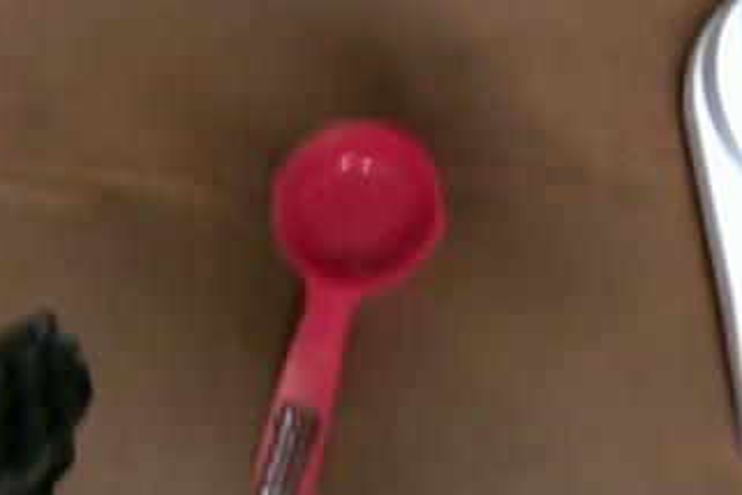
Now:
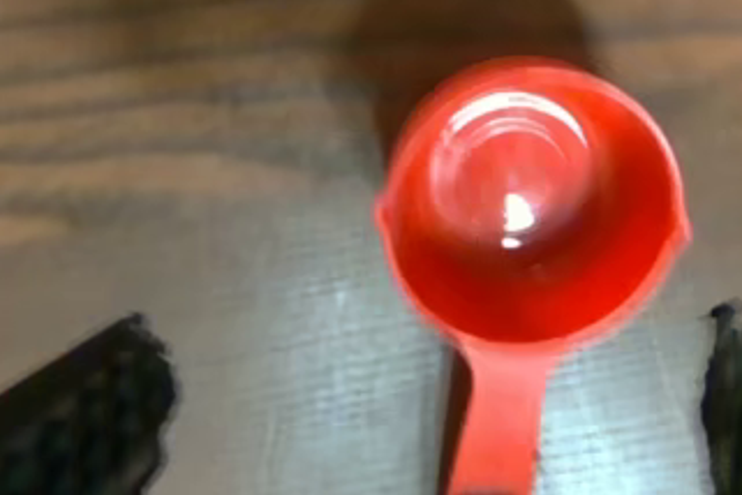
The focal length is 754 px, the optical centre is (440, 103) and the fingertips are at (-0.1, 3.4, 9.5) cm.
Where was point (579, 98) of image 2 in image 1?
[397, 158]
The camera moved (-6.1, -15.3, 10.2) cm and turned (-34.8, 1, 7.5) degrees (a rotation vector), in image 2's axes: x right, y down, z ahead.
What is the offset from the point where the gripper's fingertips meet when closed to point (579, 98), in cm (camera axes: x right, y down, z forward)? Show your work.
Same point in image 1: (397, 158)
Lens distortion: small
With the camera's turn undone = (397, 158) rotated by (34.8, -1, -7.5) degrees = (350, -334)
Disparity in y = -334 - 98 = -432 px
Pixels from centre = -334 - 103 = -437 px
Depth = (focal length * move down - pixels from centre * move ahead) / disparity = (754 * (-15.3) - (-437) * 10.2) / (-432) = (-11536.2 - (-4457.4)) / (-432) = -7078.8 / (-432) = 16.4 cm
Right of the camera = (x - centre x) * depth / focal length = (579 - 440) * 16.4 / 754 = 3.0 cm
Down from the camera = (y - centre y) * depth / focal length = (98 - 103) * 16.4 / 754 = -0.1 cm
From the fingertips = (right, down, depth) - fingertips = (3.0, -0.1, 16.4) - (-0.1, 3.4, 9.5) = (3.1, -3.5, 6.9) cm
If I closed now, would that point be between the fingertips? no
